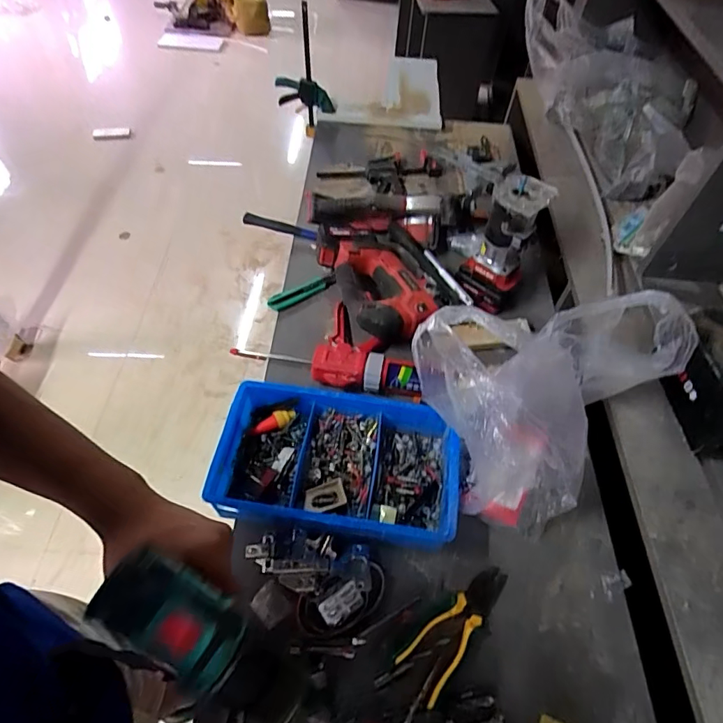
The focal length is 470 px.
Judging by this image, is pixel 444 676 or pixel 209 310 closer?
pixel 444 676

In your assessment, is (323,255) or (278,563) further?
(323,255)

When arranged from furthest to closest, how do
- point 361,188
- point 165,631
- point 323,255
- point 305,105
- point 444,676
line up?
point 305,105, point 361,188, point 323,255, point 444,676, point 165,631

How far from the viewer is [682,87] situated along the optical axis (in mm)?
1082

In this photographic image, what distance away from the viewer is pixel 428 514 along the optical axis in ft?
2.292

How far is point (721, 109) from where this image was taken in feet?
3.559

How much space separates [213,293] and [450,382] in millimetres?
1516

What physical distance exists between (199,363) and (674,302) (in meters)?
1.414

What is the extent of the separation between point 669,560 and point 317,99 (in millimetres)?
1249

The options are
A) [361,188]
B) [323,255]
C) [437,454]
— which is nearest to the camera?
[437,454]

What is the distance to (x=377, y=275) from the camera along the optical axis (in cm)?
92.0

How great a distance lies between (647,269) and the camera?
2.939ft

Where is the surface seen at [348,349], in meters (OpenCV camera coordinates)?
(-0.023, -0.020, 0.839)

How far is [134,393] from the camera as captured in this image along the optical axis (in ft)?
5.465

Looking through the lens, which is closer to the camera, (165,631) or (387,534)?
(165,631)

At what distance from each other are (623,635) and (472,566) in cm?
21.6

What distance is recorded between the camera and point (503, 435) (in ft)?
1.848

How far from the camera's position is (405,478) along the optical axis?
2.369ft

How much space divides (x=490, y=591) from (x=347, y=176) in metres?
0.932

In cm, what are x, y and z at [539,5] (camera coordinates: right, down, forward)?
(42.9, -86.1, 114.2)

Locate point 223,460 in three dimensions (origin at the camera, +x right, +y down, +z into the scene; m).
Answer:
(-0.208, 0.149, 0.715)

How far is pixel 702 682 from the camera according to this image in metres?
0.529

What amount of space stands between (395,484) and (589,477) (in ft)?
1.010
